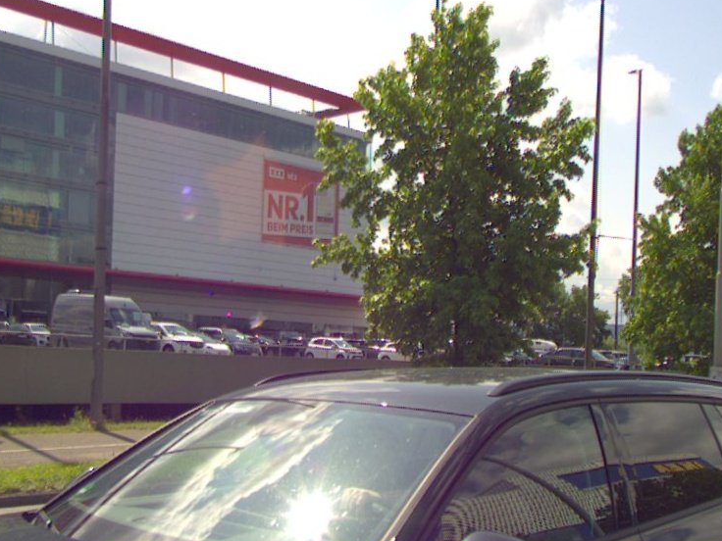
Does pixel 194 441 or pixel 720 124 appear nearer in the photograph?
pixel 194 441

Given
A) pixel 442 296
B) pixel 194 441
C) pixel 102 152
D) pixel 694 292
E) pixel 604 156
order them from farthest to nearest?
pixel 694 292
pixel 604 156
pixel 442 296
pixel 102 152
pixel 194 441

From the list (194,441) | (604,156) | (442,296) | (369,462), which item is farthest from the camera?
(604,156)

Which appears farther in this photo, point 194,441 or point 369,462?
point 369,462

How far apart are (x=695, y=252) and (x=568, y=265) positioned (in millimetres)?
13878

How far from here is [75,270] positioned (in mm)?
75869

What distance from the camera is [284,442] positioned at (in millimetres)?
3021

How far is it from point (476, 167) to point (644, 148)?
23.3 metres

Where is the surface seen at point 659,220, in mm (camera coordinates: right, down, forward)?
(10443, -1639, 36342)

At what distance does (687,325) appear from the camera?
35455 mm

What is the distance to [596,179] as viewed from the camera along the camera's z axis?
2888 centimetres

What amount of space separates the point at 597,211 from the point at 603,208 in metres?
0.20

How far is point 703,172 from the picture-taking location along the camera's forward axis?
119 feet

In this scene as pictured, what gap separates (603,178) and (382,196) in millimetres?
7106

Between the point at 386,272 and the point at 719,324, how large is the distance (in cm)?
1379

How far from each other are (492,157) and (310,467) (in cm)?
2215

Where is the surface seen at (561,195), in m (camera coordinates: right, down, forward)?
(4.98, -1.77, 25.69)

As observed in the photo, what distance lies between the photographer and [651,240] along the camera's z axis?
119 feet

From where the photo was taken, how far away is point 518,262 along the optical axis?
77.4ft

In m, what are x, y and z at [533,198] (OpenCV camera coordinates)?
(3.79, -1.51, 22.69)

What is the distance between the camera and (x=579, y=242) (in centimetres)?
2592

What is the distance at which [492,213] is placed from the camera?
24817 mm

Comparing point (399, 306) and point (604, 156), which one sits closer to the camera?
point (399, 306)
